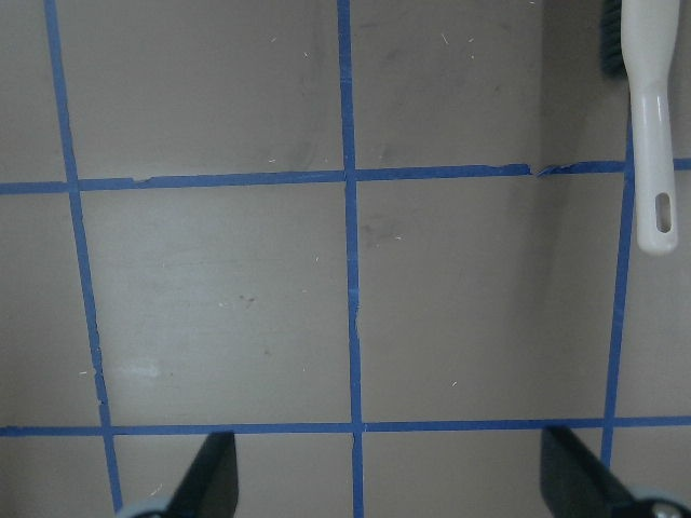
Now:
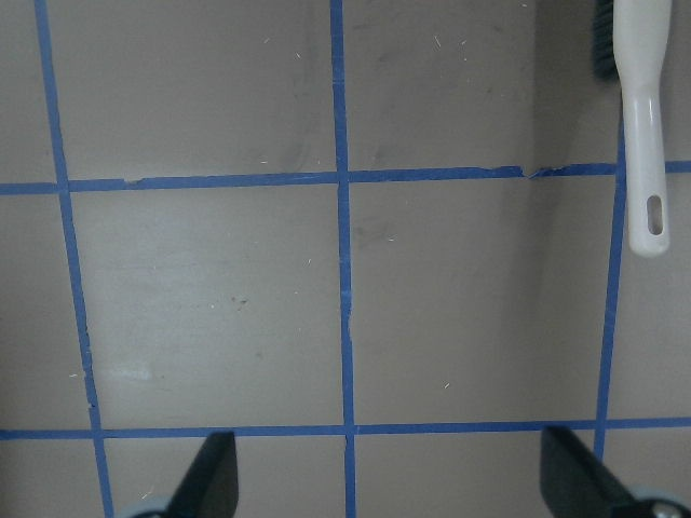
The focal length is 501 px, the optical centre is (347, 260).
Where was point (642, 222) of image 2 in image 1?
[651, 220]
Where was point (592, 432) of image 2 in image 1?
[599, 430]
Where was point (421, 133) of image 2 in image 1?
[429, 131]
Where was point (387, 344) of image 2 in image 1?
[394, 342]
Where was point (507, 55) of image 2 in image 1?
[515, 53]
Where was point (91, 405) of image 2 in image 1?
[101, 402]
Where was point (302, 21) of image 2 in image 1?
[310, 20]
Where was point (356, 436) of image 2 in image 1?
[364, 434]
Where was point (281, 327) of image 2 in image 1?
[289, 325]
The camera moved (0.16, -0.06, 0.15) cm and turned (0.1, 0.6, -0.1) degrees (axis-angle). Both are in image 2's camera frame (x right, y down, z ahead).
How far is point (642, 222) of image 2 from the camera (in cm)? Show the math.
Match in image 1: (651, 220)
Lens distortion: small
With the camera's turn undone = (651, 220) rotated by (-0.1, -0.6, 0.1) degrees = (644, 222)
Shift in x = 644 - 642 = 2 px, too small to triangulate
Depth ≈ 35.1 cm
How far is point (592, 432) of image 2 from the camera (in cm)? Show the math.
Match in image 1: (599, 430)
Lens distortion: small
With the camera's turn undone = (599, 430) rotated by (-0.1, -0.6, 0.1) degrees = (592, 431)
Shift in y = 431 - 432 = -1 px, too small to triangulate
Depth ≈ 47.8 cm
